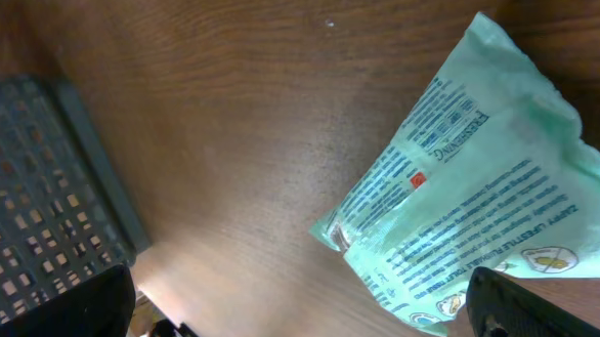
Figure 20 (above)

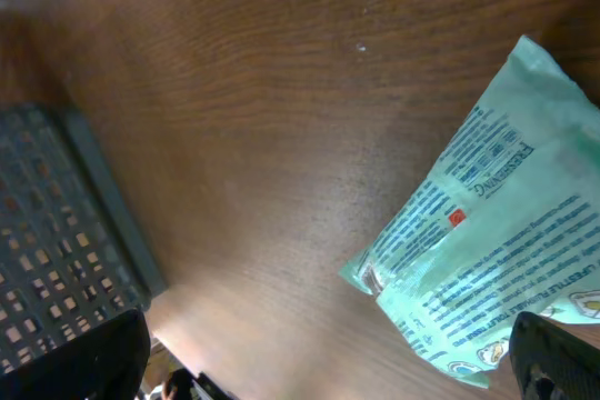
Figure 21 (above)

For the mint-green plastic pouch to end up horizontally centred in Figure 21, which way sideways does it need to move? Left.
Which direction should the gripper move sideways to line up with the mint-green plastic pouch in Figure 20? Right.
